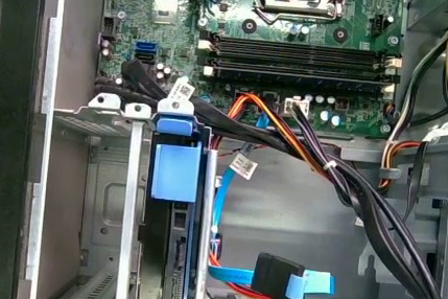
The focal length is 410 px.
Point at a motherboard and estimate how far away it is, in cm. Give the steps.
Position in the image: (281, 9)
Endpoints: (105, 10), (401, 29)
Span in the image = √((401 − 105)² + (29 − 10)²) = 297 px
Actual span ≈ 24.5 cm
Depth = focal length × actual span ÷ span in the image = 410 × 24.5 ÷ 297 = 33.8 cm
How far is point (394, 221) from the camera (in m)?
0.257
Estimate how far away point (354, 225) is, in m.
0.357
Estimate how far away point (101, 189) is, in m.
0.354
